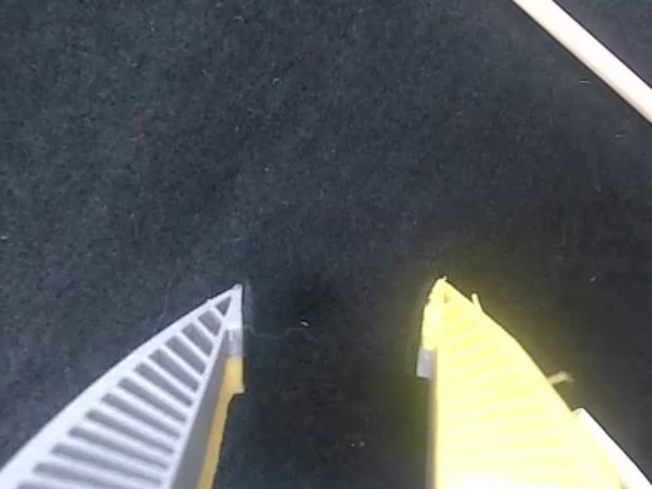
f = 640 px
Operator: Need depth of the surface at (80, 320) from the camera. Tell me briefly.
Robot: The distance between the lens and the surface at (80, 320) is 14.2 centimeters.
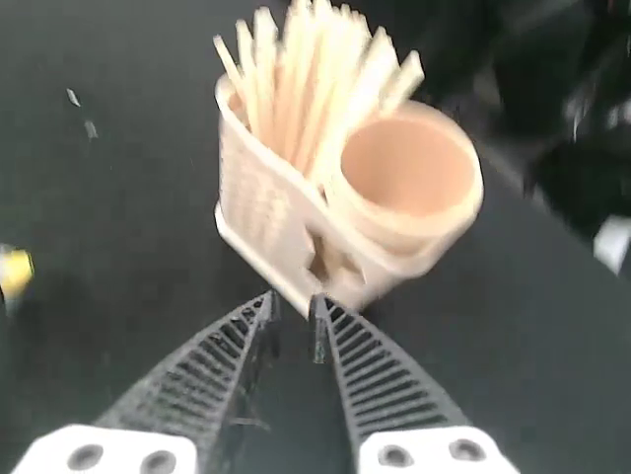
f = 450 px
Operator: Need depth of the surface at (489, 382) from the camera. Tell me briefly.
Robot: The distance between the lens and the surface at (489, 382) is 36.2 centimeters.
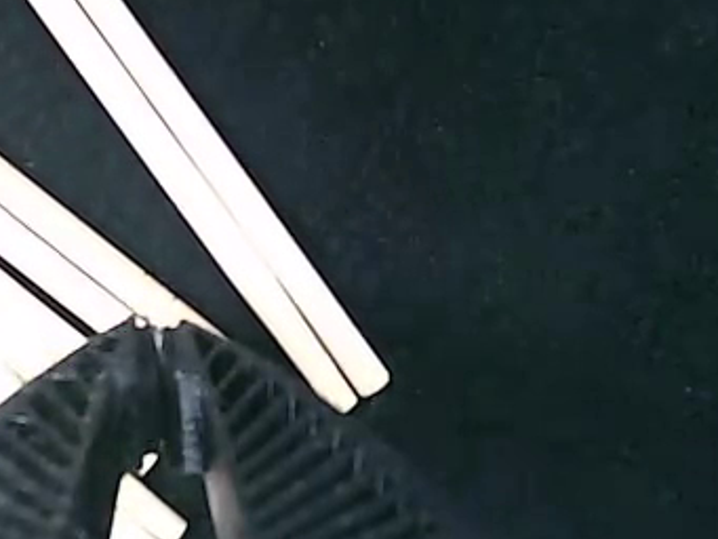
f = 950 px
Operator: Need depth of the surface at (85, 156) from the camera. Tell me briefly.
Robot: The distance between the lens and the surface at (85, 156) is 14.5 centimeters.
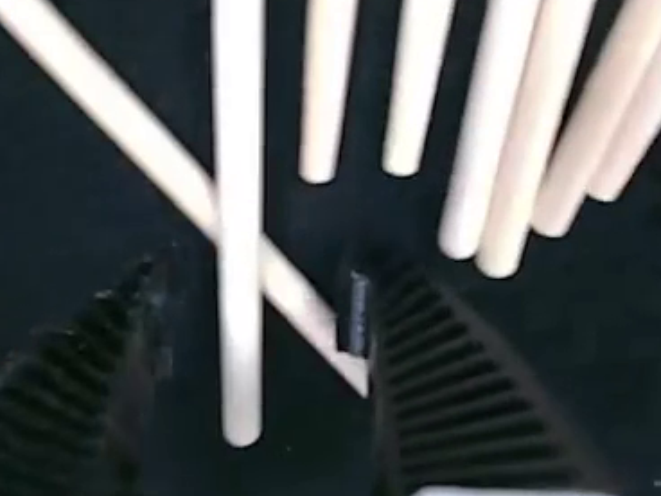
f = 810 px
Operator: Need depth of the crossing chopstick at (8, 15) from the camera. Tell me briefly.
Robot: The distance between the lens and the crossing chopstick at (8, 15) is 9.8 centimeters.
